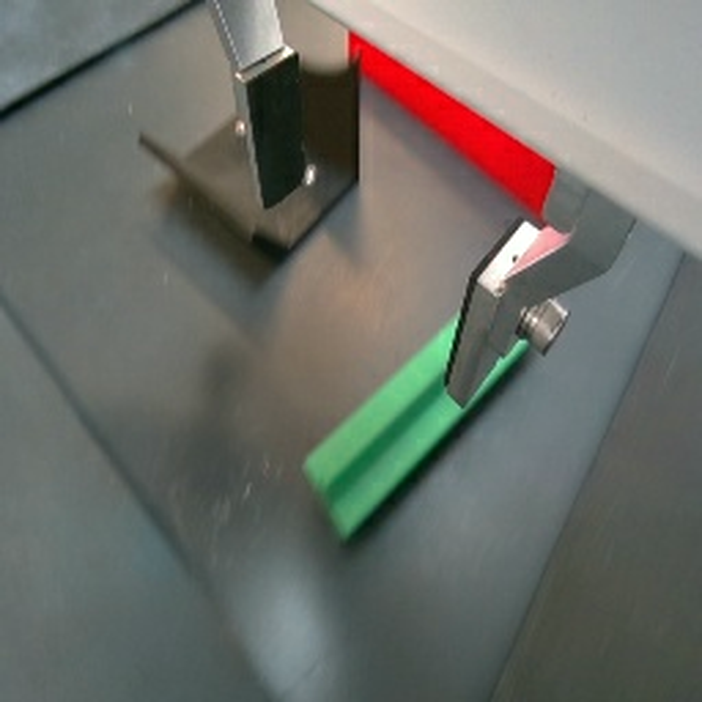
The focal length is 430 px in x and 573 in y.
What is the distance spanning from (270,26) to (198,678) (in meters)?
0.18

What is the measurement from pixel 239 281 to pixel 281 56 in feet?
0.50

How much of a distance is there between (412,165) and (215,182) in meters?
0.15

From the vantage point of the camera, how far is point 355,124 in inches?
11.76

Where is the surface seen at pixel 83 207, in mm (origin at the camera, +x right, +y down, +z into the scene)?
(-199, -83, 326)

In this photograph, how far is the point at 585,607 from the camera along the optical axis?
6.79 inches

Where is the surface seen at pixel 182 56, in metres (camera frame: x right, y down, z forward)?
(-0.159, -0.219, 0.420)

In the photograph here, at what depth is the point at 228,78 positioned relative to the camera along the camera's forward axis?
1.309 ft

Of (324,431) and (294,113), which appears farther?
(324,431)

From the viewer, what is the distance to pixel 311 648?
19.1cm

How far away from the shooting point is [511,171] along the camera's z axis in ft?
1.01

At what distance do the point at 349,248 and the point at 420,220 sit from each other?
0.181 feet

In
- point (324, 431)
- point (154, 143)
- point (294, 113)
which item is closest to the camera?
point (294, 113)

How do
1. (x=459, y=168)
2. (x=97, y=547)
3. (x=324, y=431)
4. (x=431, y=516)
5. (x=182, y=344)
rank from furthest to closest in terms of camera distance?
(x=459, y=168)
(x=182, y=344)
(x=324, y=431)
(x=431, y=516)
(x=97, y=547)

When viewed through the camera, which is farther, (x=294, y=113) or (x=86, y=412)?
(x=86, y=412)

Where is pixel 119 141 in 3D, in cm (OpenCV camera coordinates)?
(-19.0, -13.4, 36.1)

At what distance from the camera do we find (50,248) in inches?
12.09

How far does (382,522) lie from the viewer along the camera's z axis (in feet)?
0.71

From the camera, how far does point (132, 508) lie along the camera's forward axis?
0.21 m

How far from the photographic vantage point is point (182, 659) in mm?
167

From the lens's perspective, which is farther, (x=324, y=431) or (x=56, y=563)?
(x=324, y=431)

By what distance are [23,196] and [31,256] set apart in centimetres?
5.8

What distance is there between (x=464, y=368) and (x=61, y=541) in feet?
0.56
